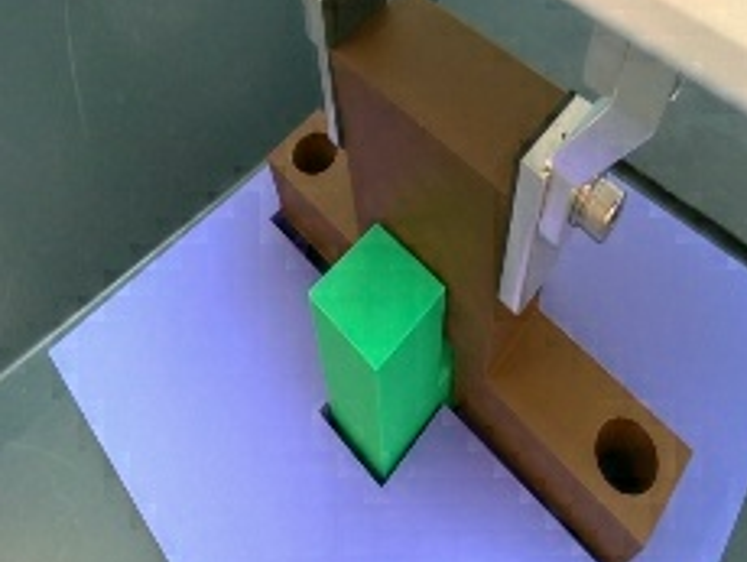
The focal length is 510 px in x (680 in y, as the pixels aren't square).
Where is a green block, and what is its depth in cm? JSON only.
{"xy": [378, 345], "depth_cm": 14.5}
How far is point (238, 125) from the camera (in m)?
0.319
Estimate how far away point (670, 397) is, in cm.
19.7
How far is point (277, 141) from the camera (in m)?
0.343
